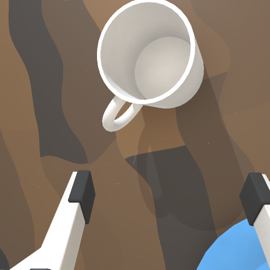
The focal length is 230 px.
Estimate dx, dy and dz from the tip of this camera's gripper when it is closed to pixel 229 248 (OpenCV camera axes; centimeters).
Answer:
(7.3, 8.3, 10.0)

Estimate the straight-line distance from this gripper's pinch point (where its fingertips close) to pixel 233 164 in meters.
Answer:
0.133

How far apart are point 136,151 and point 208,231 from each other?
112 mm

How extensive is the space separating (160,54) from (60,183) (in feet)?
0.639

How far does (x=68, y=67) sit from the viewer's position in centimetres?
28.0

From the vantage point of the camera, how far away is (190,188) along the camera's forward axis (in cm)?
23.7

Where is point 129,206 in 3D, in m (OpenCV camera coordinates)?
(-0.006, 0.081, 0.263)

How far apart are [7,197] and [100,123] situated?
176mm

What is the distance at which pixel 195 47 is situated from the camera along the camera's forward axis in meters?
0.156

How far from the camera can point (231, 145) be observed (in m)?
0.219

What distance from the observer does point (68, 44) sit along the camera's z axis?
0.278 m

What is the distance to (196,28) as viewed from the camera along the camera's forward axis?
0.224 meters

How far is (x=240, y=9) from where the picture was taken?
0.208 metres

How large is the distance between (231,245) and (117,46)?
0.209 m

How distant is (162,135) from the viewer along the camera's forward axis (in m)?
0.243

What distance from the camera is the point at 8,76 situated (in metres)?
0.313

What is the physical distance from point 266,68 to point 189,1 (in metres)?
0.099

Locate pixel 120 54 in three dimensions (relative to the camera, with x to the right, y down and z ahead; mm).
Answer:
(-13, -73, 209)

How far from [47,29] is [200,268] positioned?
315 mm

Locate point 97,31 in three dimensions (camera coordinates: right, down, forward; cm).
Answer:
(-4.2, -11.6, 26.3)
